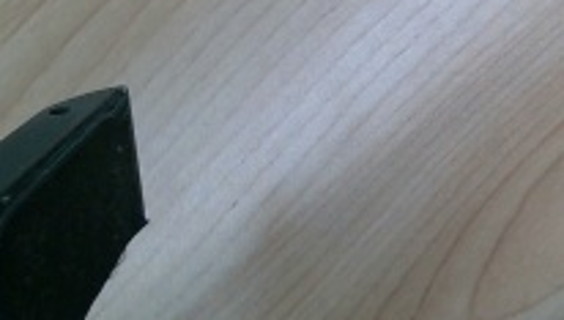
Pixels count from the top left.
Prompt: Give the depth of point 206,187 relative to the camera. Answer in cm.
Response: 14.5cm

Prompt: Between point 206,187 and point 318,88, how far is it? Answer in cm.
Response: 3.5cm

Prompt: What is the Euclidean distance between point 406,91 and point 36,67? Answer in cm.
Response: 9.4cm

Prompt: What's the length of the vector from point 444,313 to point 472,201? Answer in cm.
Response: 2.6cm

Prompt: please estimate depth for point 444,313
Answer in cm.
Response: 13.2cm

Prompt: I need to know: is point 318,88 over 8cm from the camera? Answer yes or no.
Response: yes

